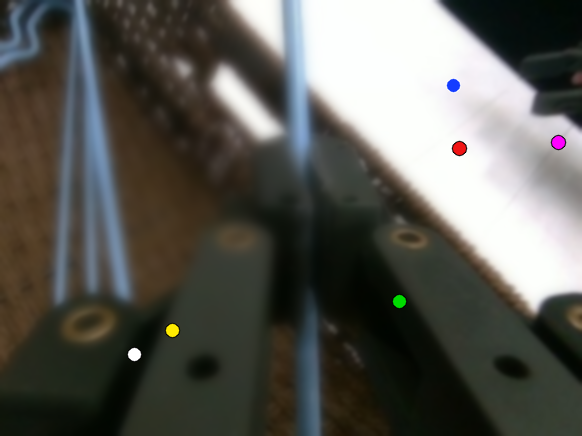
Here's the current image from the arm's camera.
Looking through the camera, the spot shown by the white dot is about 6.1cm away.
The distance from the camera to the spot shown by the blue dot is 53.4cm.
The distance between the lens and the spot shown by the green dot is 7.0cm.
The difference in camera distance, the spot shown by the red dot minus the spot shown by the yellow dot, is 40.7cm.
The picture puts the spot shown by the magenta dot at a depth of 57.3cm.
